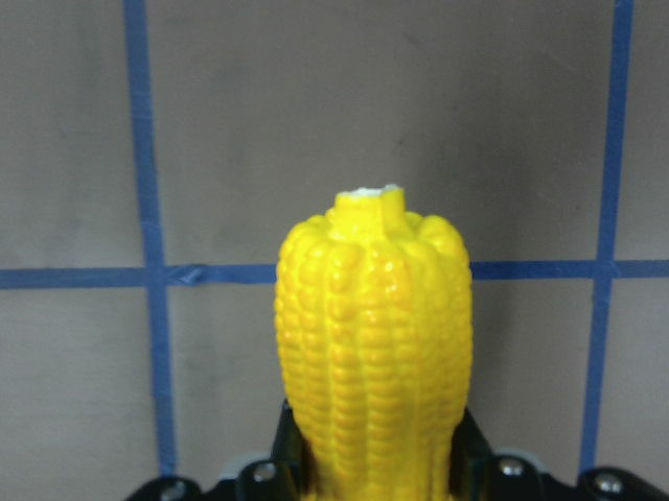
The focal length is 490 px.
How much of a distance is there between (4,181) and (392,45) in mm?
195

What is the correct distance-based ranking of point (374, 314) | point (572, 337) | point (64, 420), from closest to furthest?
point (374, 314), point (64, 420), point (572, 337)

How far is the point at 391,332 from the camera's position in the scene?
10.7cm

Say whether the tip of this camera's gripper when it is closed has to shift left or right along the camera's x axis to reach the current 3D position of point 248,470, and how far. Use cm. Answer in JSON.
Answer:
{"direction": "left", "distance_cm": 3.2}

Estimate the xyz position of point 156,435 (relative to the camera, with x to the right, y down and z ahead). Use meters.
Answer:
(-0.095, 0.097, 0.256)

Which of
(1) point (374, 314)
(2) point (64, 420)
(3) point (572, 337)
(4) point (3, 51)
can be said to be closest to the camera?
(1) point (374, 314)

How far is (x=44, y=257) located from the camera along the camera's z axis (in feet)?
0.770

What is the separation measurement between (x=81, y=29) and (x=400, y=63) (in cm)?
14.8

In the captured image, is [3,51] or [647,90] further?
[647,90]

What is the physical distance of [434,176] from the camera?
24.7 centimetres

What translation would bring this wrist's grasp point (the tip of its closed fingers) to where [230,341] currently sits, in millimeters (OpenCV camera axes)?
(-67, -11, 91)

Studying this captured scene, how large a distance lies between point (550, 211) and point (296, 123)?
14.0 cm

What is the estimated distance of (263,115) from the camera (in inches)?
9.19

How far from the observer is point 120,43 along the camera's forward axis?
22.2 cm

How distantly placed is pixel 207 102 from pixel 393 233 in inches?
5.97

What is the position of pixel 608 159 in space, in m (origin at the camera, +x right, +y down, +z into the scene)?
(0.143, -0.049, 0.254)

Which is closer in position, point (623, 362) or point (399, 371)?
point (399, 371)

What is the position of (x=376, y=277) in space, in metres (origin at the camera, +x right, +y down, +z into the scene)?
(0.009, 0.005, 0.107)

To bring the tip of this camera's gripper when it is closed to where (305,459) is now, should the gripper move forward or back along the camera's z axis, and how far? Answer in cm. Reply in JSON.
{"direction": "back", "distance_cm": 2.2}

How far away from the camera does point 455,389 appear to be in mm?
119

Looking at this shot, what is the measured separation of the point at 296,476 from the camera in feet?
0.397

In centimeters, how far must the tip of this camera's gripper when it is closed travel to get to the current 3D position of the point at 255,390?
11.2

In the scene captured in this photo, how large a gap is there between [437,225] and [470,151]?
5.53 inches

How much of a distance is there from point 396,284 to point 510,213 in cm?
16.9

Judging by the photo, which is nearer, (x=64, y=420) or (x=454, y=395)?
(x=454, y=395)

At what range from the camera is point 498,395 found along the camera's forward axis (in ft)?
0.891

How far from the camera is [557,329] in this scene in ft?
0.880
